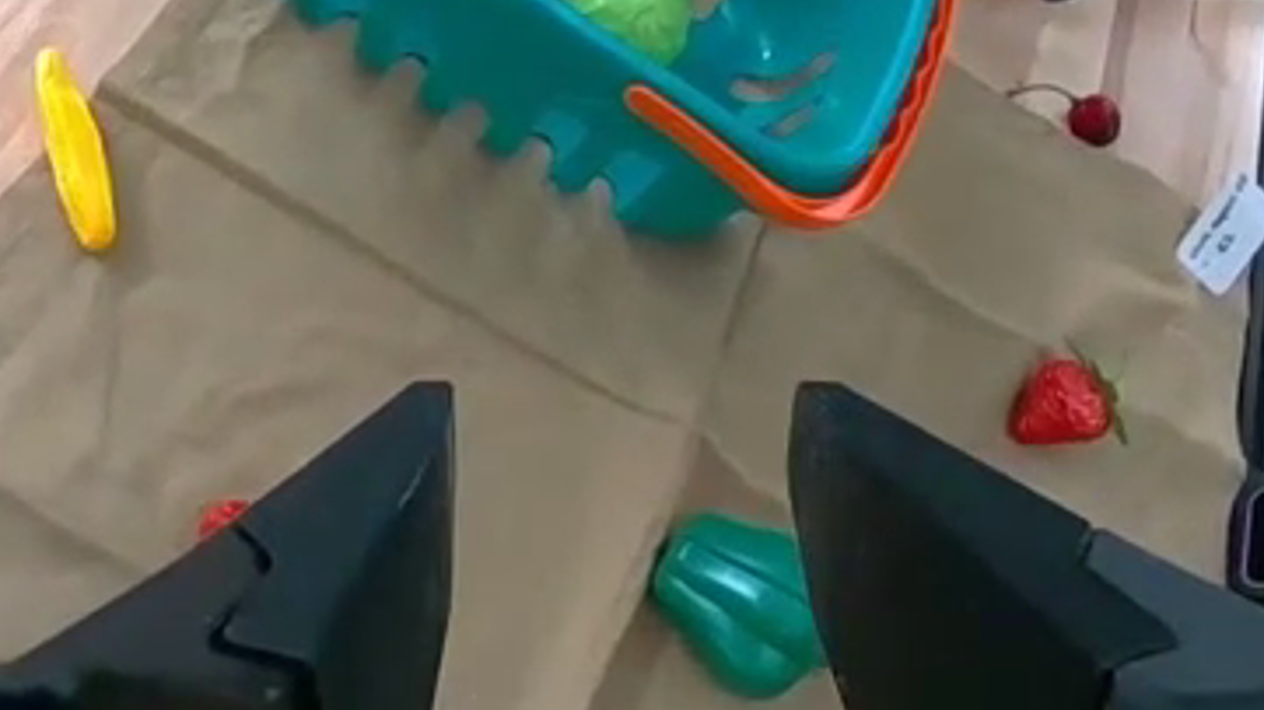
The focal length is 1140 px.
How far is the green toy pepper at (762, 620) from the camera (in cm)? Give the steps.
True size ≈ 5.3 cm
Edges: (686, 526), (805, 673)
Size in pixels = √((805 - 686)² + (673 - 526)²) = 189 px
Distance = focal length · true size / size in pixels = 1140 · 5.3 / 189 = 32.0 cm
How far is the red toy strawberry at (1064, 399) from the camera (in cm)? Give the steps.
True size ≈ 3.6 cm
Edges: (1012, 402), (1113, 398)
Size in pixels = √((1113 - 1012)² + (402 - 398)²) = 101 px
Distance = focal length · true size / size in pixels = 1140 · 3.6 / 101 = 40.6 cm
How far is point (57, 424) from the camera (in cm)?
31.2
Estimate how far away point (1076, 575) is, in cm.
6.8
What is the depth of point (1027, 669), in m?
0.07
